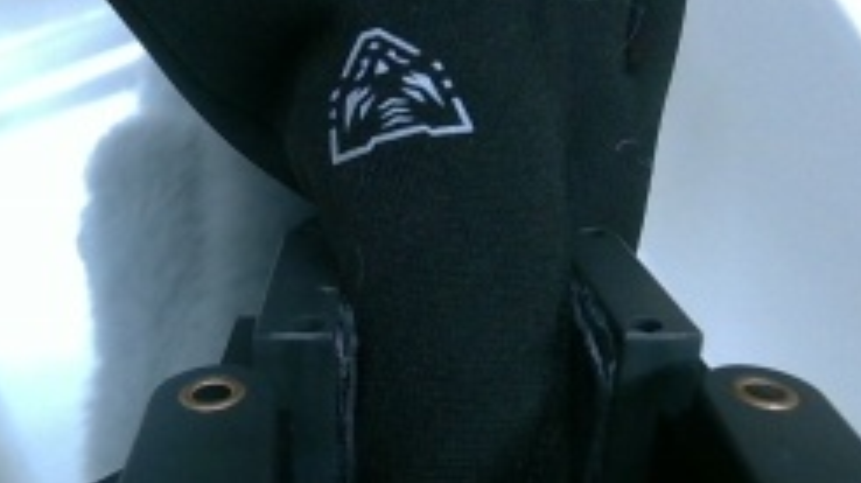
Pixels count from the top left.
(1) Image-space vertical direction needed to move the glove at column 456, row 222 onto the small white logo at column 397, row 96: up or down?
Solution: up
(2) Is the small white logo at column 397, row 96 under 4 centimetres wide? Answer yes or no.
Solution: yes
